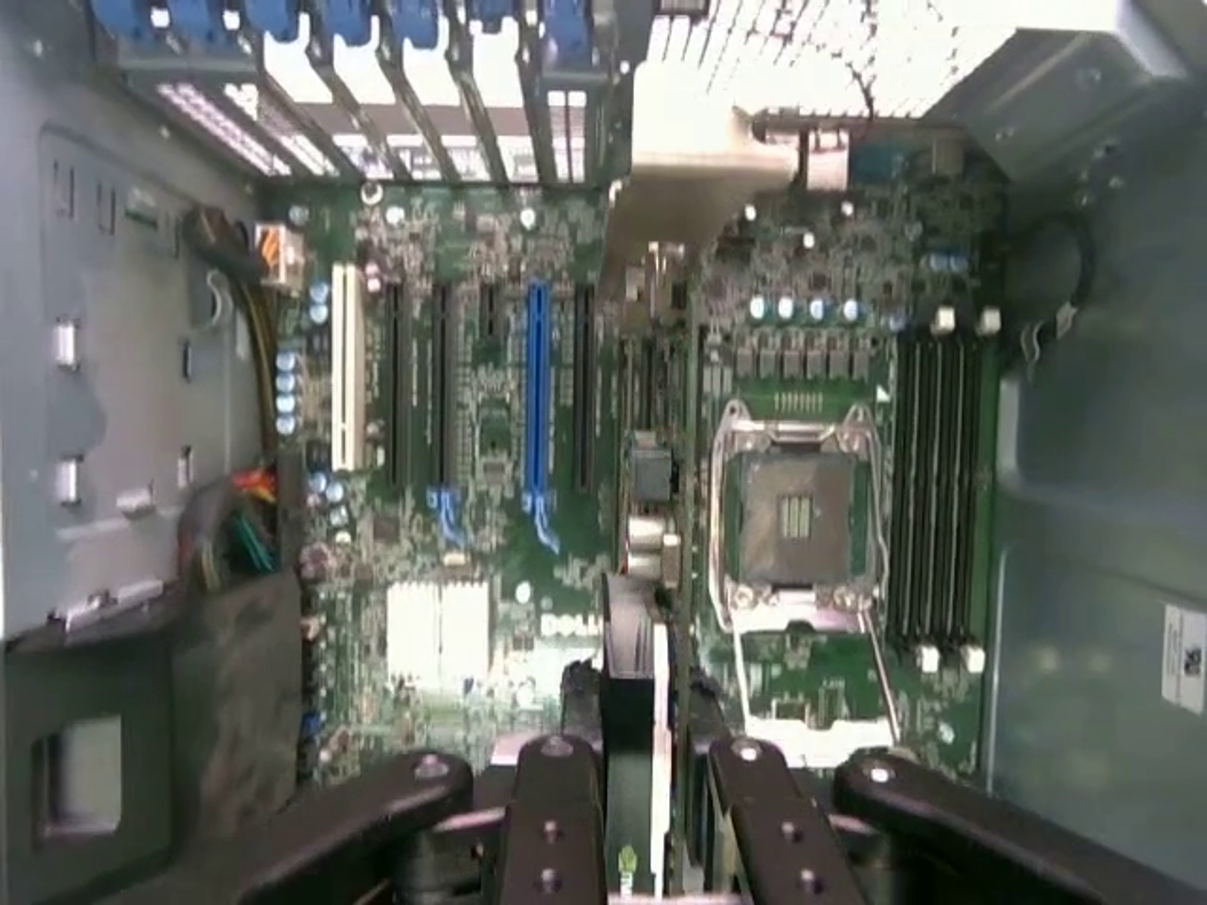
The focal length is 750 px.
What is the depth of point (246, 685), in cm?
26.0
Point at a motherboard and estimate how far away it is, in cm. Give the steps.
Position in the image: (760, 442)
Edges: (307, 478), (990, 470)
Apparent size = √((990 - 307)² + (478 - 470)²) = 683 px
True size ≈ 30.4 cm
Depth = focal length · true size / apparent size = 750 · 30.4 / 683 = 33.4 cm
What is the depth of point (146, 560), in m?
0.243
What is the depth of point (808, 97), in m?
0.272
